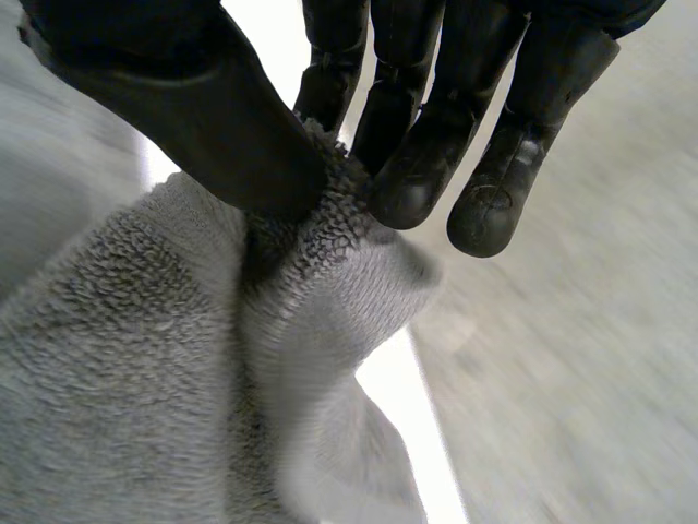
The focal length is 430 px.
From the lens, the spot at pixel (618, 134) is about 53.8 cm away.
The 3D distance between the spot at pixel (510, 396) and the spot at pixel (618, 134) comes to 36.4 cm.
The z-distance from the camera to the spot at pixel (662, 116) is 51.6 cm.
